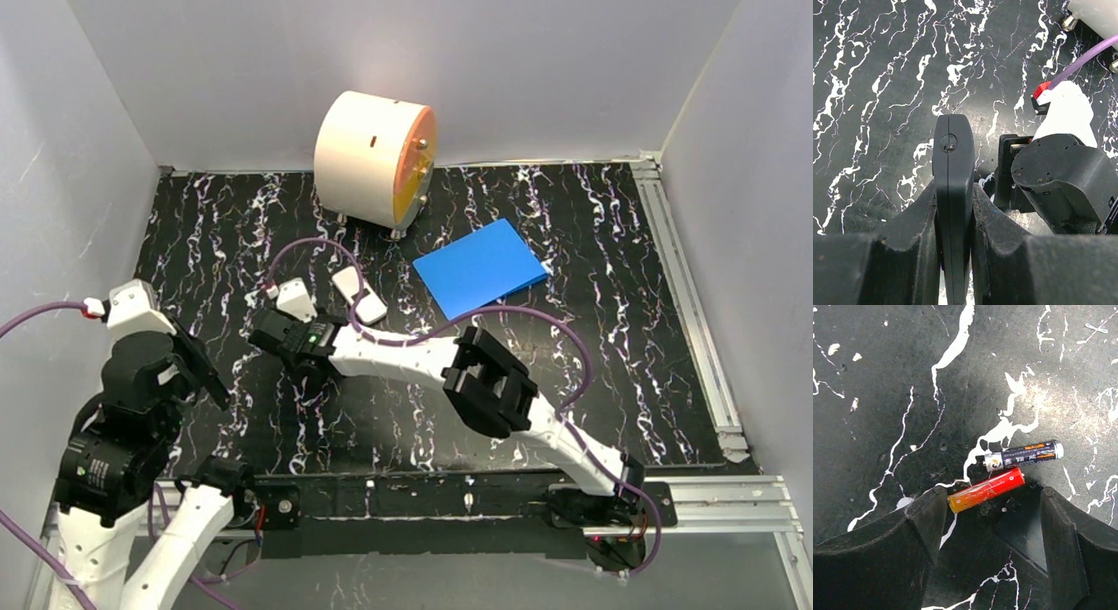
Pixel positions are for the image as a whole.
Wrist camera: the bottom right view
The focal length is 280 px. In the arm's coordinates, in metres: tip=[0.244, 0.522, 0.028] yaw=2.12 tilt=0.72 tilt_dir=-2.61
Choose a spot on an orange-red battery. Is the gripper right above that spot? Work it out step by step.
Orange-red battery: pixel (986, 489)
Where the gripper would land: (991, 492)
Error right in the image ≈ -0.003 m
Error up in the image ≈ 0.003 m
Image right, in the arm's axes = (cos(yaw), sin(yaw)) = (cos(2.12), sin(2.12)) = (-0.522, 0.853)
Image up, in the arm's axes = (-sin(yaw), cos(yaw)) = (-0.853, -0.522)
Move = error right · image right + error up · image up = -0.003 · (-0.522, 0.853) + 0.003 · (-0.853, -0.522) = (-0.001, -0.004) m
New position = tip + move = (0.244, 0.522) + (-0.001, -0.004) = (0.243, 0.518) m
Length of the move = √((-0.001)² + (-0.004)²) = 0.004 m
Lined up (within 0.02 m)? 0.004 < 0.02, so yes
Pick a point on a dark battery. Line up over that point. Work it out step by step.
Dark battery: pixel (1023, 456)
Where the gripper would land: (991, 492)
Error right in the image ≈ 0.017 m
Error up in the image ≈ 0.020 m
Image right, in the arm's axes = (cos(yaw), sin(yaw)) = (cos(2.12), sin(2.12)) = (-0.522, 0.853)
Image up, in the arm's axes = (-sin(yaw), cos(yaw)) = (-0.853, -0.522)
Move = error right · image right + error up · image up = 0.017 · (-0.522, 0.853) + 0.020 · (-0.853, -0.522) = (-0.026, 0.004) m
New position = tip + move = (0.244, 0.522) + (-0.026, 0.004) = (0.218, 0.526) m
Length of the move = √((-0.026)² + 0.004²) = 0.026 m
Lined up to begin with (within 0.02 m)? 0.026 ≥ 0.02, so no
